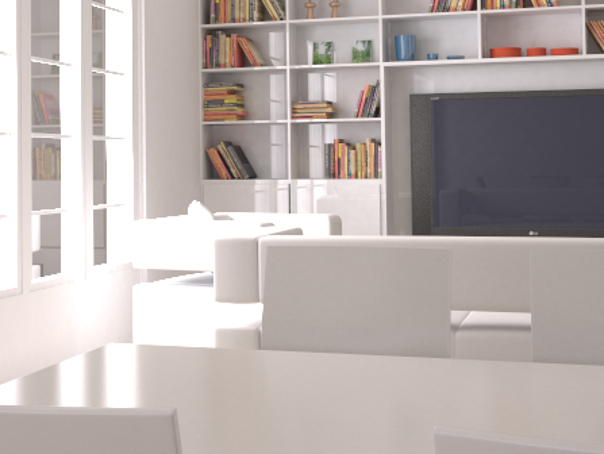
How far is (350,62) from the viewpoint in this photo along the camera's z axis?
8764mm

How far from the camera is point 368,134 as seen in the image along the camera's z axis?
345 inches

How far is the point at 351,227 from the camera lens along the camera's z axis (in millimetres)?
8532

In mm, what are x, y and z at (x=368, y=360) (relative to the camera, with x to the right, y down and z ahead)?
(137, 281, 2633)

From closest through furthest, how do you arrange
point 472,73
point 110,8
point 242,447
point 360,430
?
1. point 242,447
2. point 360,430
3. point 110,8
4. point 472,73

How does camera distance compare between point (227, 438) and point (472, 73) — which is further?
point (472, 73)

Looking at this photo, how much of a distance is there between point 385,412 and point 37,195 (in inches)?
175

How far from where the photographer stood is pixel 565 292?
2.99 metres

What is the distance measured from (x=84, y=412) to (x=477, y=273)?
3558mm

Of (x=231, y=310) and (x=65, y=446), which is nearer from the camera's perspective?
(x=65, y=446)

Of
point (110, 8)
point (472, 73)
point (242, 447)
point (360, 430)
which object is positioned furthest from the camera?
point (472, 73)

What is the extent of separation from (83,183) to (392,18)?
9.26 ft

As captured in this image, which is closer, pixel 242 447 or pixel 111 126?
pixel 242 447

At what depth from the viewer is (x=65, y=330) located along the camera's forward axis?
256 inches

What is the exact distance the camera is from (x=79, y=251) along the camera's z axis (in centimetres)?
671

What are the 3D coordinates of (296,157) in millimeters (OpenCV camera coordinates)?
(-40, -508, 8790)

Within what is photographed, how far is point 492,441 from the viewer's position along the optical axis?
1.01 m

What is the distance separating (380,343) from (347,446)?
1228 millimetres

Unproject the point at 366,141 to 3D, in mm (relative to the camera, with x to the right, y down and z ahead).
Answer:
(455, -609, 8568)

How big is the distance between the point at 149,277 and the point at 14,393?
5560 mm

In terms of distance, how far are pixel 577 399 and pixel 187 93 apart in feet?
21.3

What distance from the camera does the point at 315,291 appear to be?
10.3ft

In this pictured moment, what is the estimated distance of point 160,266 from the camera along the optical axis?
633cm
